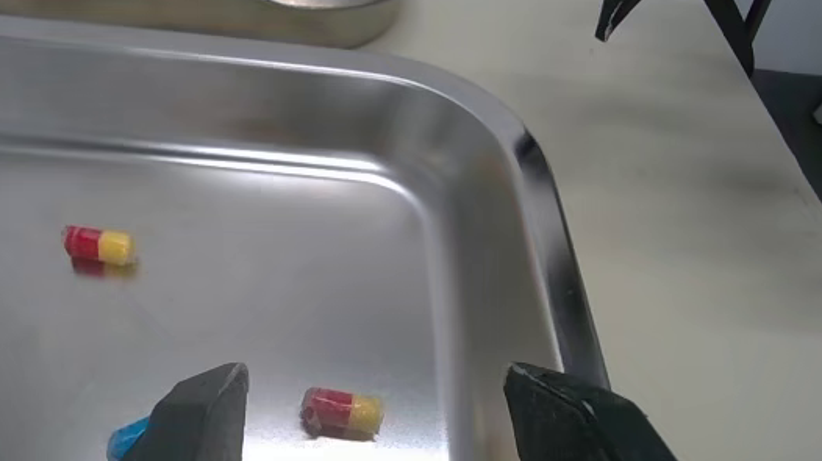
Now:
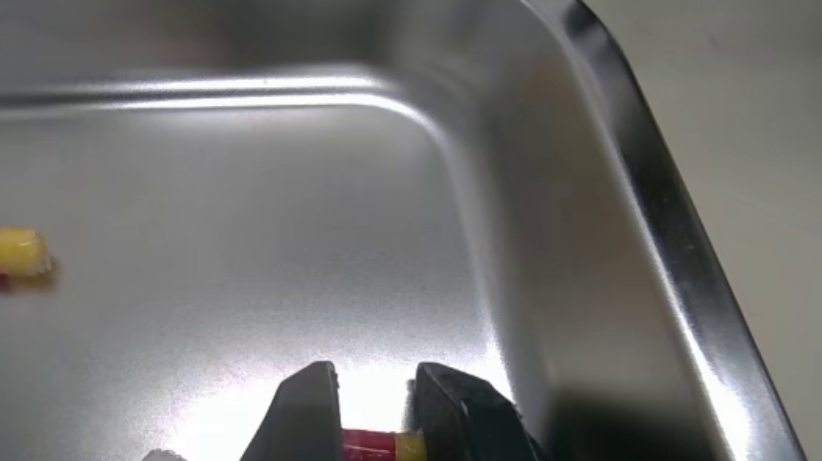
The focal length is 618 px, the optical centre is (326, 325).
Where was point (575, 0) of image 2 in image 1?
[525, 132]
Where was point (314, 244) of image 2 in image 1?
[322, 272]
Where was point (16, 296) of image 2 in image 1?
[107, 277]
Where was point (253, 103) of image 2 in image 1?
[289, 172]
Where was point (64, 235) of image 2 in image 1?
[146, 243]
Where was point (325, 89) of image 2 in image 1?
[342, 168]
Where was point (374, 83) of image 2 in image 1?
[376, 167]
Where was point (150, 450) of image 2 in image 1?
hidden
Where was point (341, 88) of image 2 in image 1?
[352, 168]
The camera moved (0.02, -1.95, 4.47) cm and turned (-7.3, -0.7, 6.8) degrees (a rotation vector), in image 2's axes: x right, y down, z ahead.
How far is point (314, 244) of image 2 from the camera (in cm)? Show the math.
In image 1: (322, 272)
Lens distortion: small
Without the rotation = (322, 272) rotated by (7.3, 0.7, -6.8) degrees = (318, 192)
Shift in y = 192 - 244 = -52 px
Pixels from centre = 192 - 325 = -133 px
Depth = (focal length * move down - pixels from centre * move ahead) / shift = (618 * (-1.95) - (-133) * 4.47) / (-52) = (-1205.1 - (-594.51)) / (-52) = -610.59 / (-52) = 11.7 cm
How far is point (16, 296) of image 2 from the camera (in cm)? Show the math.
In image 1: (107, 277)
Lens distortion: small
Without the rotation = (107, 277) rotated by (7.3, 0.7, -6.8) degrees = (103, 224)
Shift in x = 103 - 16 = 87 px
Pixels from centre = 103 - 326 = -223 px
Depth = (focal length * move right - pixels from centre * move ahead) / shift = (618 * 0.02 - (-223) * 4.47) / 87 = (12.36 - (-996.81)) / 87 = 1009.17 / 87 = 11.6 cm
